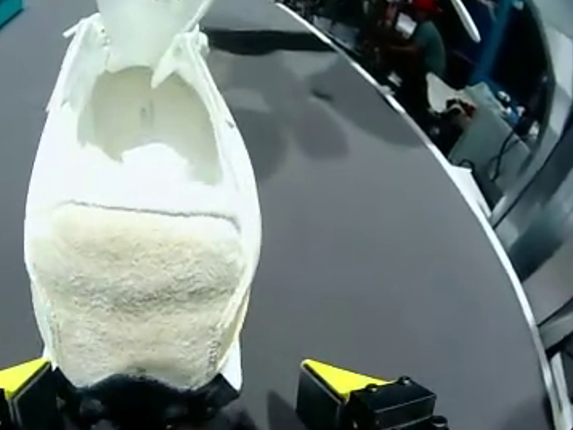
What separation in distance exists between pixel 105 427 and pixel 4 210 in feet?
0.497

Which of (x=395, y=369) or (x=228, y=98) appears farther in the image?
(x=228, y=98)

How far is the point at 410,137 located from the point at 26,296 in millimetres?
426

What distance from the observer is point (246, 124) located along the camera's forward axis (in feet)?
0.983

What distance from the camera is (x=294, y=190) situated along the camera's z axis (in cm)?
25.7

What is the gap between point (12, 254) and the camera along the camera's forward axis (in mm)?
145

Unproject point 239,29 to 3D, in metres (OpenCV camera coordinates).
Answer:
(-0.060, -0.318, 0.519)

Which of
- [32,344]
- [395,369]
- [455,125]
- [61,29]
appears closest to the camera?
[32,344]

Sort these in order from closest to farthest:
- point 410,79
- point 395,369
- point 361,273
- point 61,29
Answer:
point 395,369, point 361,273, point 61,29, point 410,79

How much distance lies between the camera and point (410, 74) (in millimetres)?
2463

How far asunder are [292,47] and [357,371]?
0.499 m

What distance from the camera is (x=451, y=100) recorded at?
6.543 feet

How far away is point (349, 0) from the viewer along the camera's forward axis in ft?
8.382

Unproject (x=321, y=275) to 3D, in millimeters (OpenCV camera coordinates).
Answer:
(23, 37, 211)

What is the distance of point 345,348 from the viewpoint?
0.182 m

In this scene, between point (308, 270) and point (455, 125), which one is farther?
point (455, 125)

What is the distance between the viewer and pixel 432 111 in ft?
6.762

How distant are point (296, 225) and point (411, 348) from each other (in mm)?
114

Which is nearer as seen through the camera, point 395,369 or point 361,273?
point 395,369

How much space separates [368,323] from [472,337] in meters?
0.104

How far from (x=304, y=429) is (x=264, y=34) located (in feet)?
1.873

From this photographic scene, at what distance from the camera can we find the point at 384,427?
6.6 centimetres

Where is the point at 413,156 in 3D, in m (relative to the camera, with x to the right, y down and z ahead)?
(0.150, -0.068, 0.373)
